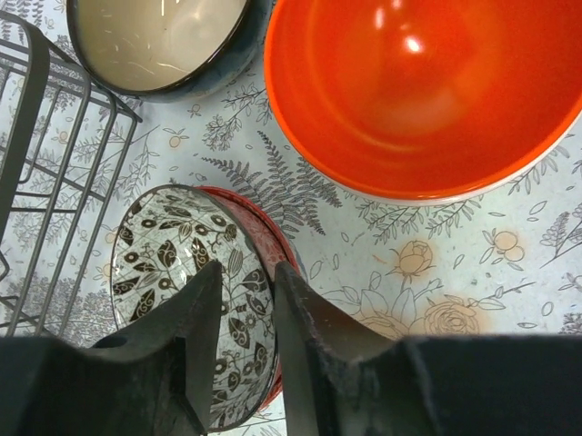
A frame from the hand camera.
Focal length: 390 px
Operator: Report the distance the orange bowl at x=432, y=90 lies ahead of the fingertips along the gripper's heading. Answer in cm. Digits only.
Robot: 6.8
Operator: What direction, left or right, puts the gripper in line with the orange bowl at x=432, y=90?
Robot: right
